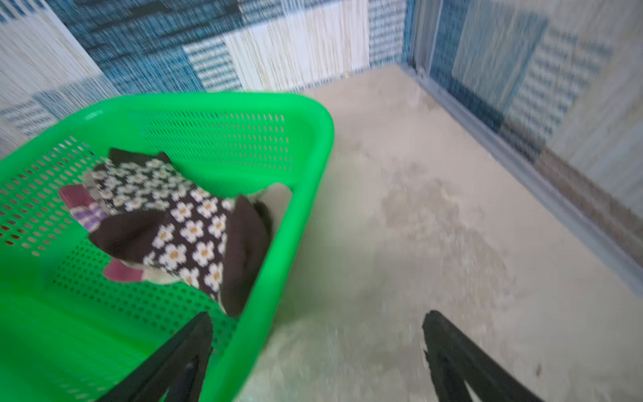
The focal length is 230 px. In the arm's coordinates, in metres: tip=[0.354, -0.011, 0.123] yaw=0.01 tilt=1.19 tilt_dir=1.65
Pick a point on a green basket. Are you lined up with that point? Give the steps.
Green basket: pixel (305, 194)
Going straight down, the gripper lands at: (343, 368)
Gap right in the picture: about -0.011 m
Gap up in the picture: about 0.079 m
Picture right, in the arm's axes = (cos(yaw), sin(yaw)) = (cos(0.01), sin(0.01)) = (1.000, 0.010)
Picture up, in the arm's axes = (-sin(yaw), cos(yaw)) = (-0.010, 1.000)
Move = gap right * picture right + gap up * picture up = -0.011 * (1.000, 0.010) + 0.079 * (-0.010, 1.000) = (-0.012, 0.079) m
Target = tip + move = (0.354, -0.011) + (-0.012, 0.079) = (0.342, 0.068) m
Length of the move = sqrt((-0.012)^2 + 0.079^2) = 0.080 m
Lined up (within 0.02 m)? 0.080 >= 0.02, so no
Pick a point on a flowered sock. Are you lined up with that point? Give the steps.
Flowered sock: pixel (188, 229)
Going straight down, the gripper lands at: (343, 368)
Gap right in the picture: about -0.133 m
Gap up in the picture: about 0.093 m
Picture right, in the arm's axes = (cos(yaw), sin(yaw)) = (cos(0.01), sin(0.01)) = (1.000, 0.010)
Picture up, in the arm's axes = (-sin(yaw), cos(yaw)) = (-0.010, 1.000)
Move = gap right * picture right + gap up * picture up = -0.133 * (1.000, 0.010) + 0.093 * (-0.010, 1.000) = (-0.134, 0.092) m
Target = tip + move = (0.354, -0.011) + (-0.134, 0.092) = (0.220, 0.081) m
Length of the move = sqrt((-0.134)^2 + 0.092^2) = 0.163 m
Lined up (within 0.02 m)? 0.163 >= 0.02, so no
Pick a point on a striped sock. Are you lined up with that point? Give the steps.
Striped sock: pixel (83, 205)
Going straight down, the gripper lands at: (343, 368)
Gap right in the picture: about -0.298 m
Gap up in the picture: about 0.147 m
Picture right, in the arm's axes = (cos(yaw), sin(yaw)) = (cos(0.01), sin(0.01)) = (1.000, 0.010)
Picture up, in the arm's axes = (-sin(yaw), cos(yaw)) = (-0.010, 1.000)
Move = gap right * picture right + gap up * picture up = -0.298 * (1.000, 0.010) + 0.147 * (-0.010, 1.000) = (-0.299, 0.144) m
Target = tip + move = (0.354, -0.011) + (-0.299, 0.144) = (0.055, 0.133) m
Length of the move = sqrt((-0.299)^2 + 0.144^2) = 0.332 m
Lined up (within 0.02 m)? 0.332 >= 0.02, so no
